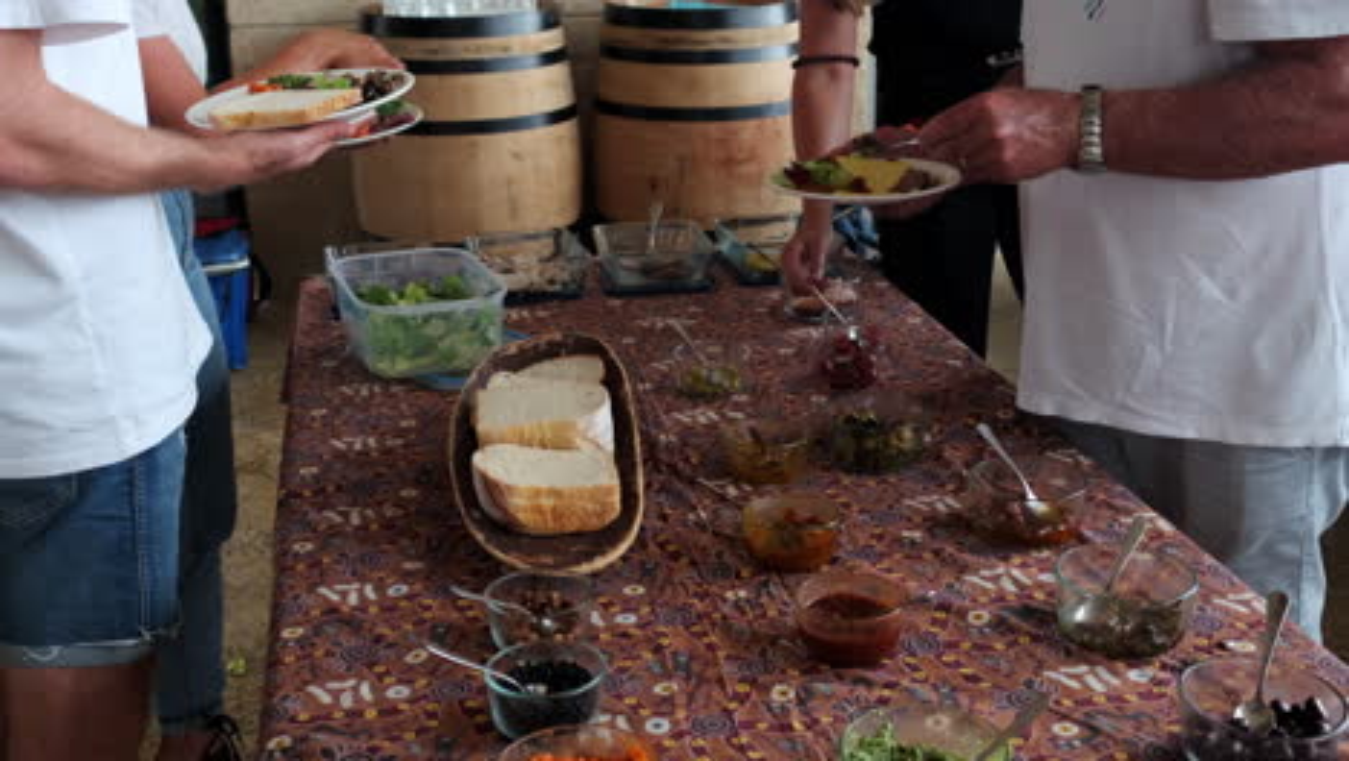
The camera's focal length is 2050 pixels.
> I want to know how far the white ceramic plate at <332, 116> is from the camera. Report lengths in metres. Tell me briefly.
Looks like 2.40 m.
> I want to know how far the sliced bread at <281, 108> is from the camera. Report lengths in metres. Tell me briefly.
Looks like 2.42 m.
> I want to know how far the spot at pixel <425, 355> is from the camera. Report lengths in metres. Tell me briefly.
Looks like 2.53 m.
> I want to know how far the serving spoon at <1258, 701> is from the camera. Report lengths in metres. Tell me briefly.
Looks like 1.77 m.
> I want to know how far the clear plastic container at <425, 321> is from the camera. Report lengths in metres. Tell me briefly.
Looks like 2.52 m.
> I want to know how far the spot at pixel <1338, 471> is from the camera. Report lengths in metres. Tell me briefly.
Looks like 2.25 m.
